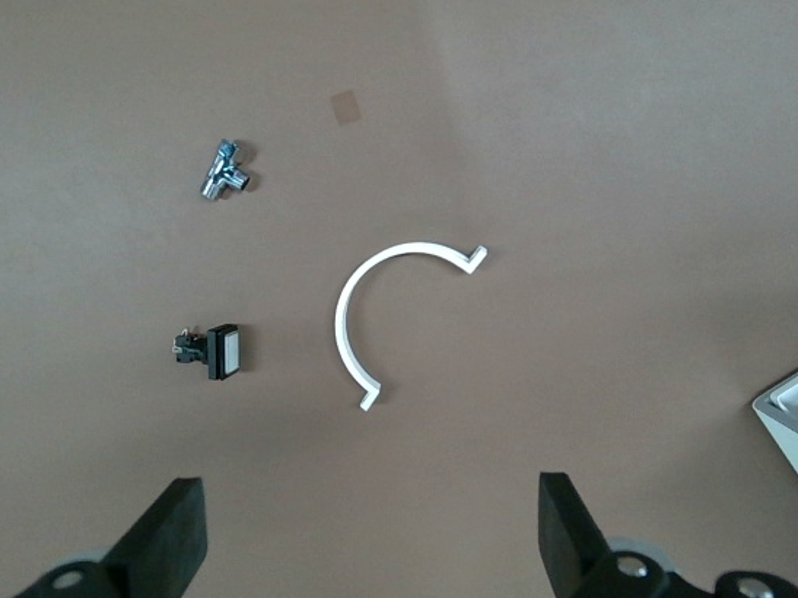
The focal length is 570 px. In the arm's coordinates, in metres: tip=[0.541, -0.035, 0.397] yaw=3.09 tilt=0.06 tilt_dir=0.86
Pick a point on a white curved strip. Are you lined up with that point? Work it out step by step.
White curved strip: at (466, 263)
Where the gripper would land: (415, 279)
Error right in the picture ≈ 0.049 m
Error up in the picture ≈ 0.018 m
Picture right, in the arm's axes = (cos(yaw), sin(yaw)) = (cos(3.09), sin(3.09)) = (-0.999, 0.052)
Picture up, in the arm's axes = (-sin(yaw), cos(yaw)) = (-0.052, -0.999)
Move = error right × picture right + error up × picture up = 0.049 × (-0.999, 0.052) + 0.018 × (-0.052, -0.999) = (-0.050, -0.015) m
Goal = tip + move = (0.541, -0.035) + (-0.050, -0.015) = (0.491, -0.050) m
Distance to move = √((-0.050)² + (-0.015)²) = 0.052 m
Lined up (within 0.02 m)? 0.052 ≥ 0.02, so no
